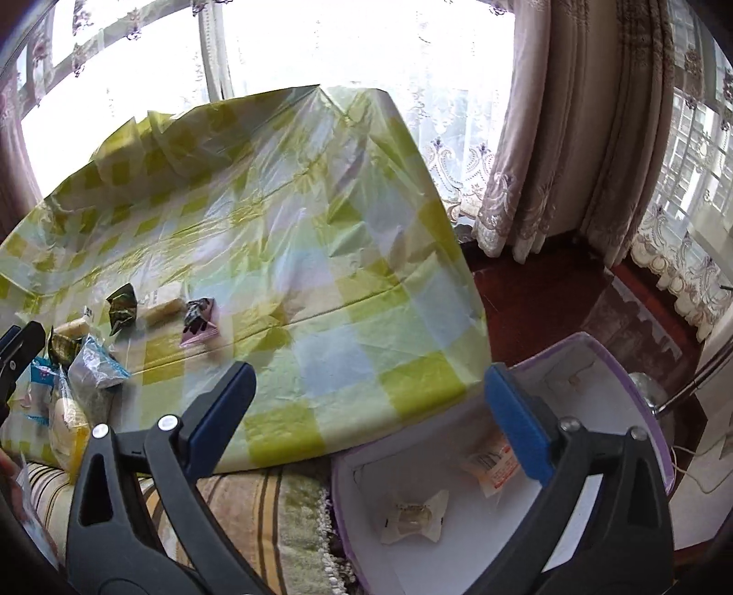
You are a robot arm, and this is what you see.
The range from the camera to the pink-and-black packet at [197, 323] is 8.3 inches.
Seen from the camera, the orange-printed packet at [497, 467] lies at a depth of 8.6 inches.
The estimated depth of the striped fringed cloth at [256, 508] from the camera is 5.1 inches.
Relative to the camera, the surface at [274, 273] sits at a depth of 11.4 inches.
In camera coordinates, the surface at [423, 116] has a depth of 31.1 inches.
